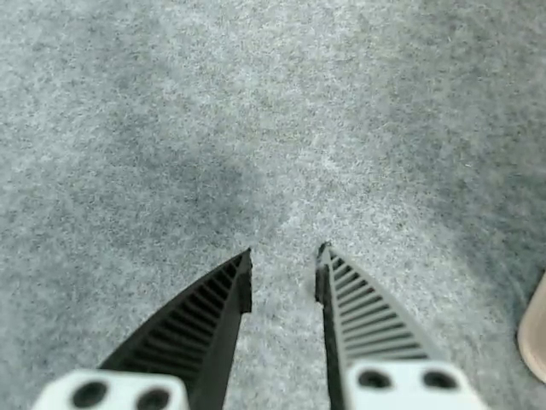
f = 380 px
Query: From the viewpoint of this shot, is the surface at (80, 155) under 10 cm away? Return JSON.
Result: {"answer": false}
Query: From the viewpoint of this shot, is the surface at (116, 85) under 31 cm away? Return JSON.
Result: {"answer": true}
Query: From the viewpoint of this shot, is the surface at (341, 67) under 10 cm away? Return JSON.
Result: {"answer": false}
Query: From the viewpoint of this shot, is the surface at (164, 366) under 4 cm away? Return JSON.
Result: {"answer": false}
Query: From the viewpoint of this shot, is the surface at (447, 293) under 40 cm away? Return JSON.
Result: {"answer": true}
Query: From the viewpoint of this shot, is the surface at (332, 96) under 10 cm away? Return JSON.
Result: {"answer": false}
